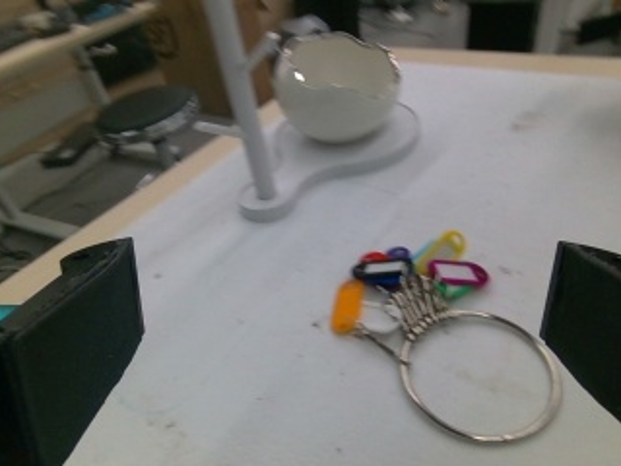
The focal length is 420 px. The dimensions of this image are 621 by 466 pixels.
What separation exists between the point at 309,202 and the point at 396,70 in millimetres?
178

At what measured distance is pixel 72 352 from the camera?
6.4 cm

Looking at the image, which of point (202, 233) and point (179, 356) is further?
point (202, 233)

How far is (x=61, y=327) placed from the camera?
0.062 metres

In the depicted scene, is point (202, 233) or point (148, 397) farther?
point (202, 233)

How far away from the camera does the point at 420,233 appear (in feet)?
1.188

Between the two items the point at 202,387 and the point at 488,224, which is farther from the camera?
the point at 488,224

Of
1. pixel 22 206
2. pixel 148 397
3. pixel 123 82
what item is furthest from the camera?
pixel 123 82

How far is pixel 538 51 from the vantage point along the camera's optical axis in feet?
6.391

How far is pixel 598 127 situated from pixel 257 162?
0.362 m

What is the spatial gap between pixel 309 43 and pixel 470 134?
204 millimetres

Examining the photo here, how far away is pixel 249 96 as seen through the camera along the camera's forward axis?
35.1cm

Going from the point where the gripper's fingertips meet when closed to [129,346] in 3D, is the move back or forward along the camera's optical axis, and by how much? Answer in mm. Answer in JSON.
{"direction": "back", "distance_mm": 32}

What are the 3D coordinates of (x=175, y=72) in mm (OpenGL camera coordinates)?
(-711, 844, -2194)

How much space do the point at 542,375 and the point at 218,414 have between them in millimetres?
197

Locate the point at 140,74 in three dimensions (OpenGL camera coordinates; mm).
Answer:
(-1001, 933, -2447)

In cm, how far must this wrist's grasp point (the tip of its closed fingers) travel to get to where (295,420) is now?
17.3

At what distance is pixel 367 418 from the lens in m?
0.247

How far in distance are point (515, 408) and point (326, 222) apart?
21.3cm

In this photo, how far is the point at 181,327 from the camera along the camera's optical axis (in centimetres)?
32.0

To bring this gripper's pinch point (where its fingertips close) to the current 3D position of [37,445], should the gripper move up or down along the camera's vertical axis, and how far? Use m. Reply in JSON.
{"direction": "down", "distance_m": 0.021}

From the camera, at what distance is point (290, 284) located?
338mm

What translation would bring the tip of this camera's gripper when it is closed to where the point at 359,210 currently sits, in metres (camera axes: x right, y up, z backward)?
(0.040, 0.029, -0.285)

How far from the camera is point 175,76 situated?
2.210m

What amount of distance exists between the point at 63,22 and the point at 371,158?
1407 millimetres

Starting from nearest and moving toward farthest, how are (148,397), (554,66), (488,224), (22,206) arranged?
(148,397) < (488,224) < (554,66) < (22,206)

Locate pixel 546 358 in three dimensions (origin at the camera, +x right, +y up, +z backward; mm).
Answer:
(143, -76, -259)
